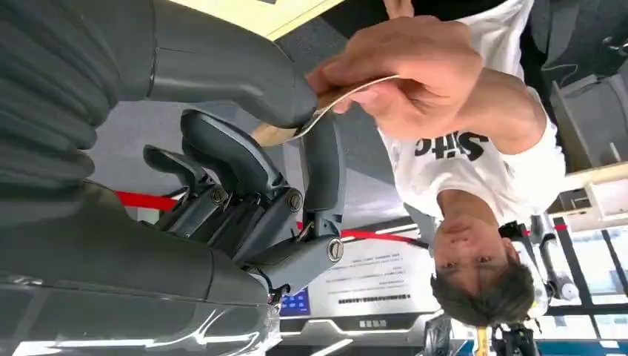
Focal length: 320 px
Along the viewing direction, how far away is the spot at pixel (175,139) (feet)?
7.9

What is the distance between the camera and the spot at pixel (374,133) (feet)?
8.9

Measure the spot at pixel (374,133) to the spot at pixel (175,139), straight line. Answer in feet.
5.2

